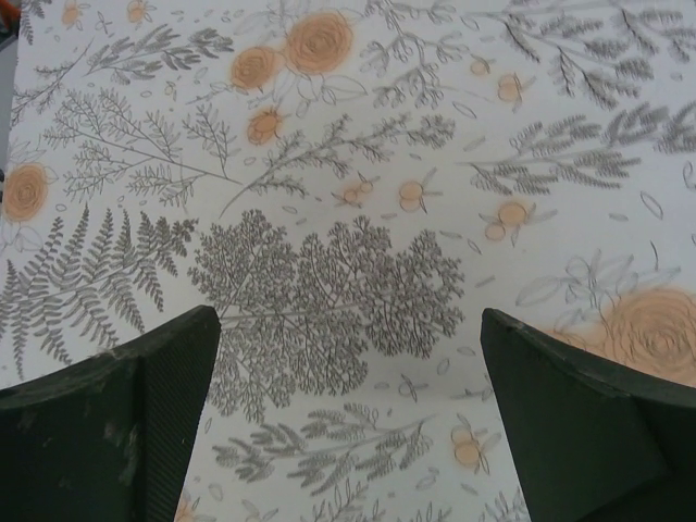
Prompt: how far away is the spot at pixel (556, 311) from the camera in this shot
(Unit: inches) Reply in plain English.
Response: From where the picture was taken, the spot at pixel (556, 311) is about 7.2in away.

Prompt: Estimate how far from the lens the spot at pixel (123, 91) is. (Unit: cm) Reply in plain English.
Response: The range from the camera to the spot at pixel (123, 91) is 27.3cm.

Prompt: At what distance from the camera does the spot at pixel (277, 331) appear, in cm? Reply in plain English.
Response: The z-distance from the camera to the spot at pixel (277, 331) is 21.5cm.

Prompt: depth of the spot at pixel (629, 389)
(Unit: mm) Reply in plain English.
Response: In this image, the depth of the spot at pixel (629, 389) is roughly 76mm.

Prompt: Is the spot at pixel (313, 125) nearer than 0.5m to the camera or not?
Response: yes

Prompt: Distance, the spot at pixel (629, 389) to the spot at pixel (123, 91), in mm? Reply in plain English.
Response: The spot at pixel (629, 389) and the spot at pixel (123, 91) are 307mm apart.

